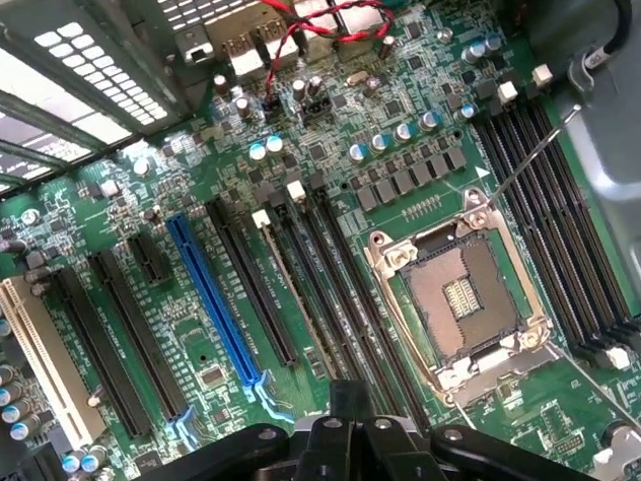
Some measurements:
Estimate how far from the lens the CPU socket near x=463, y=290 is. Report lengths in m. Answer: 0.212m
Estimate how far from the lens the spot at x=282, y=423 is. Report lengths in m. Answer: 0.204m
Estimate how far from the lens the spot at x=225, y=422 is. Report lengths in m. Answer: 0.203m
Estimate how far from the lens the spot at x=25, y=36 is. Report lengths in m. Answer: 0.101m
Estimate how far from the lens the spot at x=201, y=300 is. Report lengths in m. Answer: 0.201m
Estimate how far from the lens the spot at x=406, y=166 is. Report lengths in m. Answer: 0.209m
